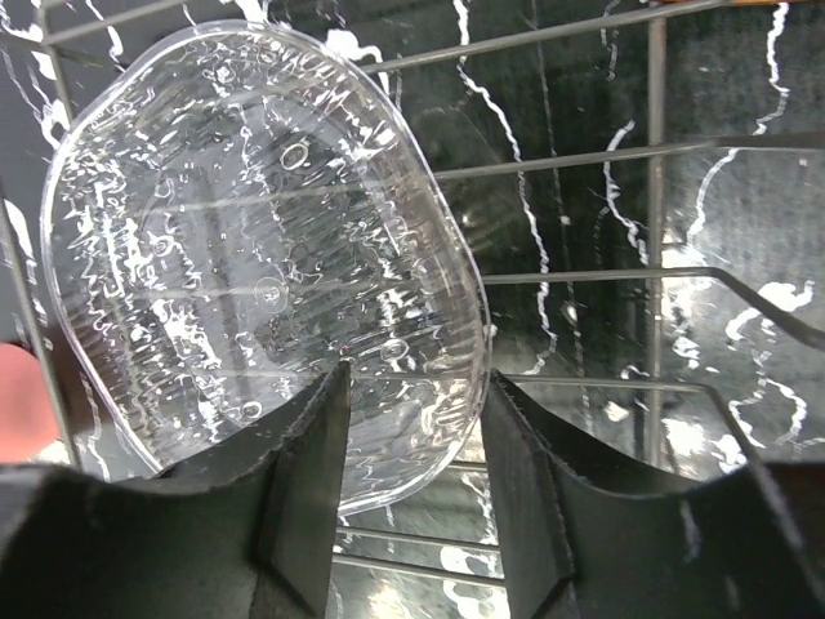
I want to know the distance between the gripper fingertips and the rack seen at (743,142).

111 millimeters

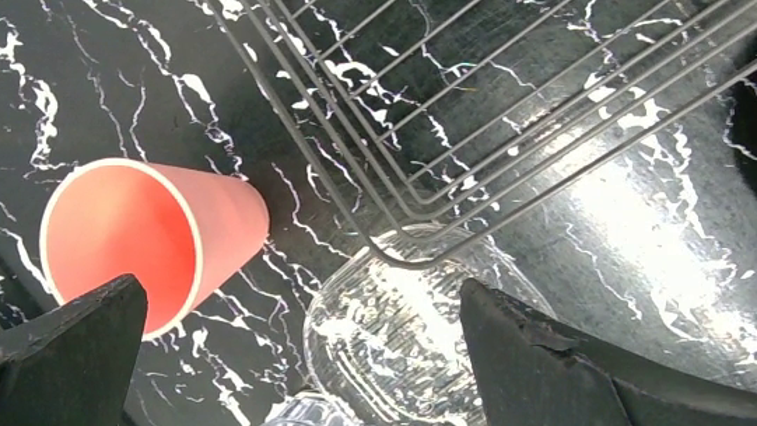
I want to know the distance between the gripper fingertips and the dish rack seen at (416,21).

235 millimeters

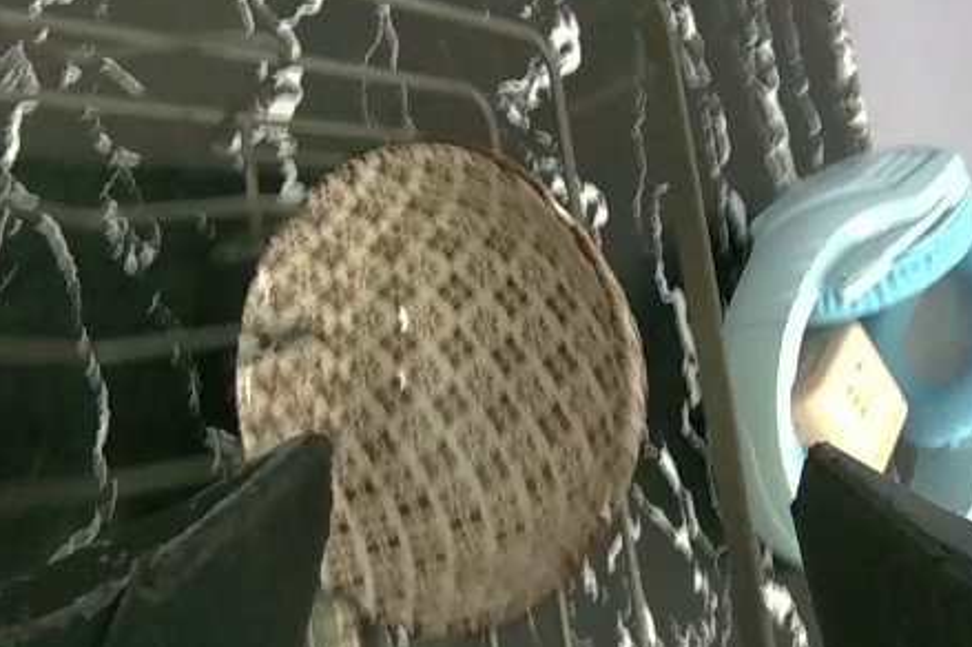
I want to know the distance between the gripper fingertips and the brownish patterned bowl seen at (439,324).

96 millimeters

